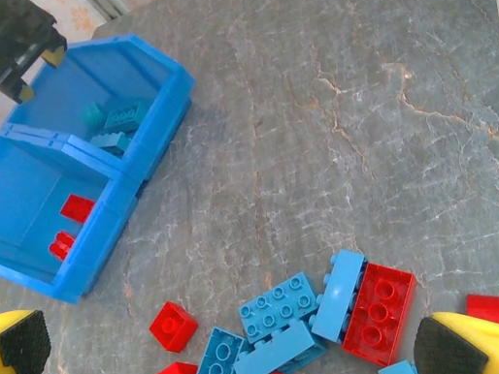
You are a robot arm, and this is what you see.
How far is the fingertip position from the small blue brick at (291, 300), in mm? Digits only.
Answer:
216
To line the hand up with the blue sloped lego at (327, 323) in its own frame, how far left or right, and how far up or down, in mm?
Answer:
66 right, then 126 down
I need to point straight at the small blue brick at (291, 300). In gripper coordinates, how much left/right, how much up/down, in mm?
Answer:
47 right, then 137 down
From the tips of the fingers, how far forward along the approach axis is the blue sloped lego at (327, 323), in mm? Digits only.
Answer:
127
